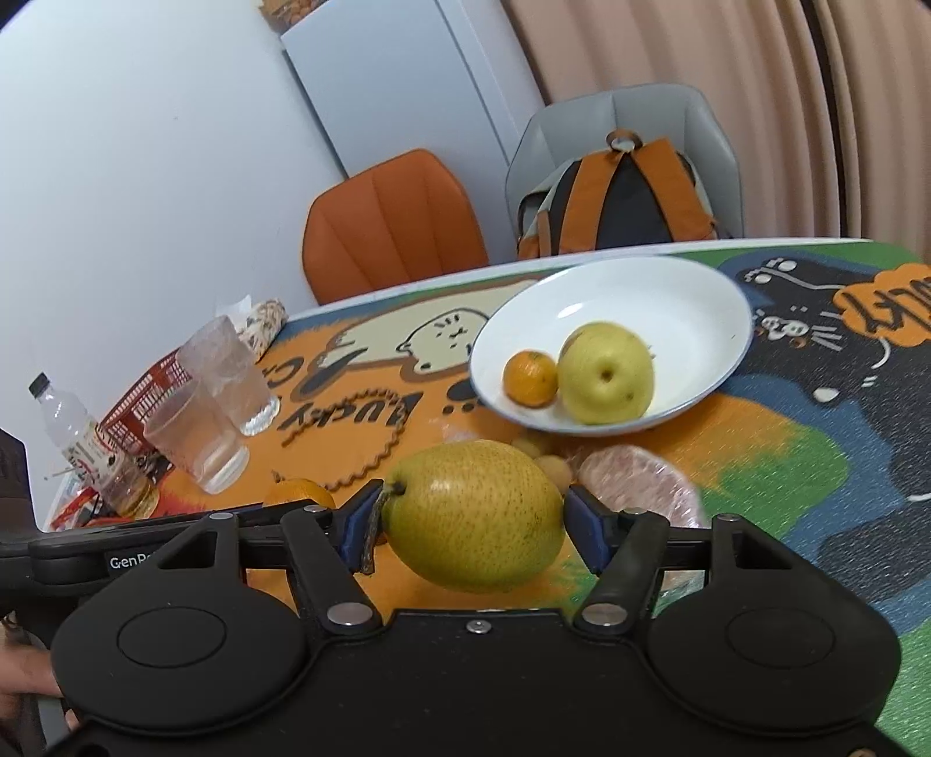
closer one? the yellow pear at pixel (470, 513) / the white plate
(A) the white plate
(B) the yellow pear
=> (B) the yellow pear
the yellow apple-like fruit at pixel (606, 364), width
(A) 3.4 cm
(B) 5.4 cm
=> (B) 5.4 cm
